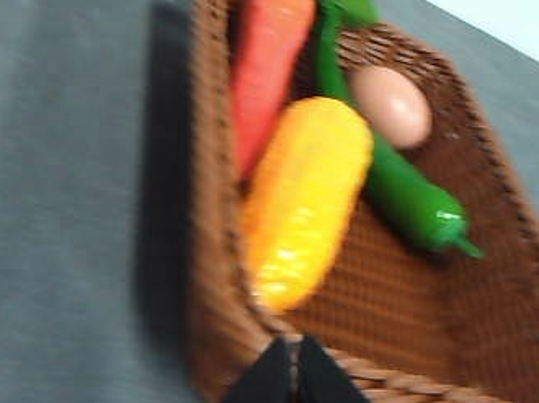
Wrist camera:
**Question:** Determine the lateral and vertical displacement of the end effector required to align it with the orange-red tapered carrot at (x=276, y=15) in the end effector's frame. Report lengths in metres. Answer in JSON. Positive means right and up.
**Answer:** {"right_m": -0.011, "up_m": 0.015}

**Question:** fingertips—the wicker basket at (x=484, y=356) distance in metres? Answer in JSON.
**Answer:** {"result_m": 0.245}

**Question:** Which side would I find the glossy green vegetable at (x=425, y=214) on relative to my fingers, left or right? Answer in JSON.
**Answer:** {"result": "right"}

